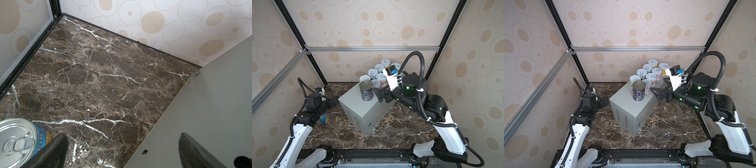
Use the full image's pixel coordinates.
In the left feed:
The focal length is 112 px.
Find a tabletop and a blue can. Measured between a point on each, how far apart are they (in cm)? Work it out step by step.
Tabletop: at (93, 79), depth ≈ 40.8 cm
Blue can: at (3, 147), depth ≈ 18.8 cm
Difference in the image plane ≈ 13.7 cm
Depth difference = 40.8 - 18.8 = 22.0 cm
Straight-line distance = sqrt(difference in the image plane^2 + depth difference^2) = sqrt(13.7^2 + 22.0^2) = 25.9 cm
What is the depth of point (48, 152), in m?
0.073
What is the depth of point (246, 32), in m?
0.487
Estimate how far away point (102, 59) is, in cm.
45.9
